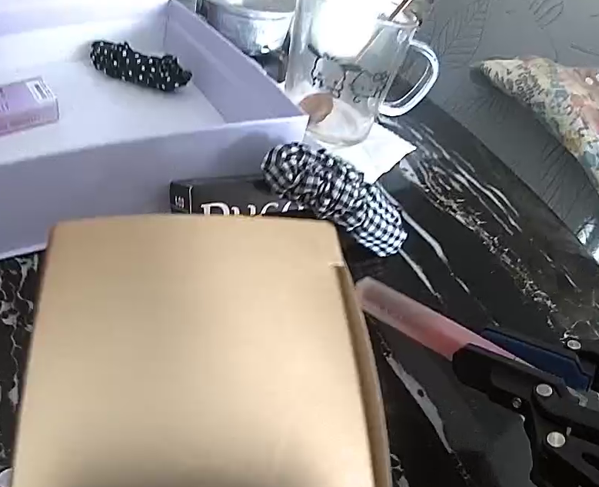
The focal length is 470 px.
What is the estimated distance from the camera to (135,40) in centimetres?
37.8

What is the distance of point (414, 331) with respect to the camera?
0.709 feet

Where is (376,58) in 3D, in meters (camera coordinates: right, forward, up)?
(0.056, 0.293, 0.120)

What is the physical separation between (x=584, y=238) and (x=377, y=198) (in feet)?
1.271

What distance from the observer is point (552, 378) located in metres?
0.164

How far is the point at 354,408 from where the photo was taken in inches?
3.01

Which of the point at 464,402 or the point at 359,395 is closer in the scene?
the point at 359,395

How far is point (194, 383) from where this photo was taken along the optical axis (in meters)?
0.073

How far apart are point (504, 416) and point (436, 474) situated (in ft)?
0.193

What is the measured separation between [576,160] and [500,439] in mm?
418

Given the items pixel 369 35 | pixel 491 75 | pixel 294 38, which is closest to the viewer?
pixel 369 35

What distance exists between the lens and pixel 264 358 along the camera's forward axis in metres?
0.079

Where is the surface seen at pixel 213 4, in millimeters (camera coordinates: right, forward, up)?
(-68, 392, 221)

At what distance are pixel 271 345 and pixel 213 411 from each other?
0.016 m

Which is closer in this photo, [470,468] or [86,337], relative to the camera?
[86,337]

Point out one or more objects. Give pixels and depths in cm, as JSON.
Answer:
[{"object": "gold case", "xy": [197, 414], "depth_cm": 7.0}]

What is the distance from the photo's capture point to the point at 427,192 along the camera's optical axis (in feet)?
1.135

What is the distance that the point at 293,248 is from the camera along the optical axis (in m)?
0.099
